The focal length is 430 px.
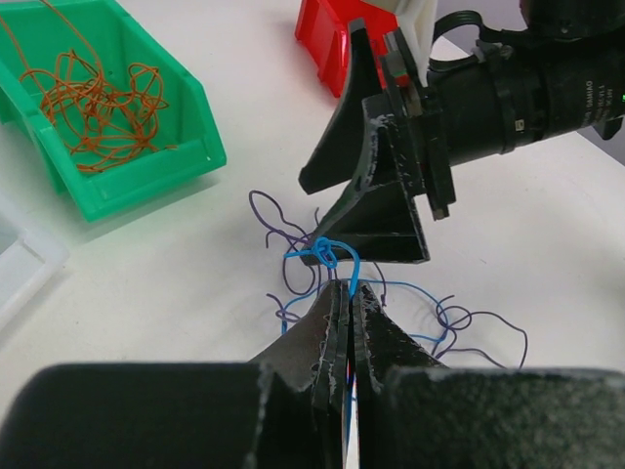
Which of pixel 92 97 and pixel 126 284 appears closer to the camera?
pixel 126 284

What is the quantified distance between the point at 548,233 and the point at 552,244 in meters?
0.016

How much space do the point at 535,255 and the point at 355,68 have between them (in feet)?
1.002

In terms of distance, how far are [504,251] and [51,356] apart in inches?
15.72

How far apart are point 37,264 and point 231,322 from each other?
0.127 metres

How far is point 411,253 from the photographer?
0.247 metres

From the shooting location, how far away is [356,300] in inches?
4.69

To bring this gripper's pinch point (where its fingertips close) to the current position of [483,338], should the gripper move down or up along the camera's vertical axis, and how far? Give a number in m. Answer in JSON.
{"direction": "down", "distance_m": 0.072}

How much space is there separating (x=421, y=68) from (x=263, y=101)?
30.8 cm

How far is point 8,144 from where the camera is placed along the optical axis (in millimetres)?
371

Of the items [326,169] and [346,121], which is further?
[326,169]

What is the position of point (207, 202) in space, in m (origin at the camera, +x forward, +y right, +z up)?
(0.381, -0.090, 0.028)

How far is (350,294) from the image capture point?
0.125 metres

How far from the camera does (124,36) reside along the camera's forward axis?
14.98 inches

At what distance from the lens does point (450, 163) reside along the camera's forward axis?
23.6 cm

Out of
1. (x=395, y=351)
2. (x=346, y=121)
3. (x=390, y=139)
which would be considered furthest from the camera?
(x=346, y=121)

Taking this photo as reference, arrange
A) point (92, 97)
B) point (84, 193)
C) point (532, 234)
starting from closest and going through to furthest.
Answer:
point (84, 193), point (92, 97), point (532, 234)

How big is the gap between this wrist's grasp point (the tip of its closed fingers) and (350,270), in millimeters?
225

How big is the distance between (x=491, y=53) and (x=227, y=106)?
31.1 cm

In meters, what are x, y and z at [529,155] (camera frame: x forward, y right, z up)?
(0.548, 0.294, 0.107)

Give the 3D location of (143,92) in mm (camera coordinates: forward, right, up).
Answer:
(375, -143, 121)

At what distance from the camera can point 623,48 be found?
197mm

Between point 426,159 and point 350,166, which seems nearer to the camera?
point 426,159

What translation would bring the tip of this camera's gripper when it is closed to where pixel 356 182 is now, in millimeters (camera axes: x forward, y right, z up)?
(73, 10, 47)

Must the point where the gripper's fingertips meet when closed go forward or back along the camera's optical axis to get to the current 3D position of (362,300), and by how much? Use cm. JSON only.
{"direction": "back", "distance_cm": 3.0}

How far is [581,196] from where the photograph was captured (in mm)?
522

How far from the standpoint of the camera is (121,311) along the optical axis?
1.012ft
